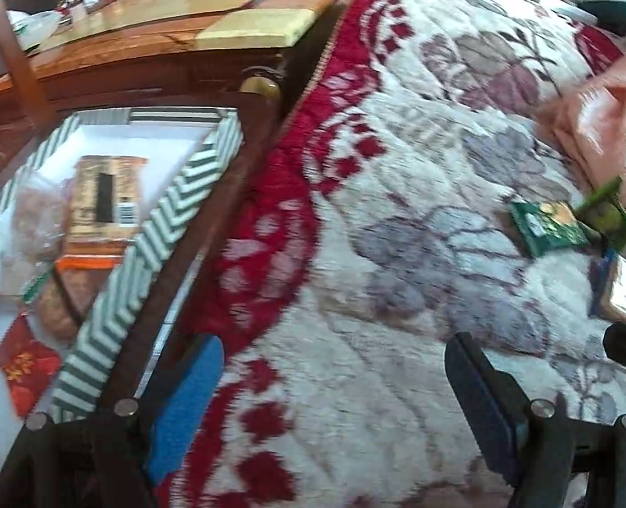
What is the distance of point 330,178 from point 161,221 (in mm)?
138

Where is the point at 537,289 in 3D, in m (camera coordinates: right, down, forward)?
(0.159, 0.026, 0.208)

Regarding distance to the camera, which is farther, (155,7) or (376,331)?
(155,7)

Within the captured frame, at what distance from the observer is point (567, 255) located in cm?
23.0

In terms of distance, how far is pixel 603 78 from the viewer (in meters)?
0.282

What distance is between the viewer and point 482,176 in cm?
27.5

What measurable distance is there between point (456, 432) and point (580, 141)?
13.89 inches

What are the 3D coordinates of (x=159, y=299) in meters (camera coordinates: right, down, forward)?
(-0.099, 0.029, 0.204)

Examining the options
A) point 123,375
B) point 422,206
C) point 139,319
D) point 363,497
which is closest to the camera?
point 363,497

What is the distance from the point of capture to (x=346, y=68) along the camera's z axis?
0.402 m

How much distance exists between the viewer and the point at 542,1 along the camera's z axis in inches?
18.30

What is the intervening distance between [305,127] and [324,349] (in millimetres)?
230

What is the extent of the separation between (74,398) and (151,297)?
8.4 cm

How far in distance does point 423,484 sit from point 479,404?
0.333 ft

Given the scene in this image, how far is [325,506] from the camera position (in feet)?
0.462

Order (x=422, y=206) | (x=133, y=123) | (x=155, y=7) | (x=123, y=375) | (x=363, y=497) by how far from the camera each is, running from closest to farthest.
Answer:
(x=363, y=497) → (x=123, y=375) → (x=422, y=206) → (x=133, y=123) → (x=155, y=7)

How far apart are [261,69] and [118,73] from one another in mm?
315

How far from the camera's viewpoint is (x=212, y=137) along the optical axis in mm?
238

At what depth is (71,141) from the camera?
305 mm

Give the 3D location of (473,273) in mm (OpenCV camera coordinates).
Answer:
(107, 13, 213)

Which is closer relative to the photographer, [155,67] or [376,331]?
[376,331]

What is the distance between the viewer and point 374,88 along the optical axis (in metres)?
0.380
